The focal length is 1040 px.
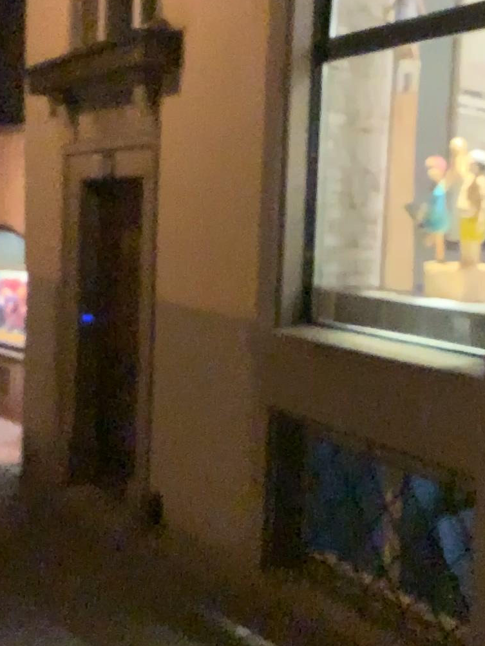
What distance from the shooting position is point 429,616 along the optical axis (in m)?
4.32

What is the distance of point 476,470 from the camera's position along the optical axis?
387cm

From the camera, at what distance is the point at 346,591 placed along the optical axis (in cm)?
484

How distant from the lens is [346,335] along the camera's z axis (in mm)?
4620

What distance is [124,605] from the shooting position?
499cm

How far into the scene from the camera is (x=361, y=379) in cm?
448

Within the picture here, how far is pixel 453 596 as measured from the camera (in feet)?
13.7
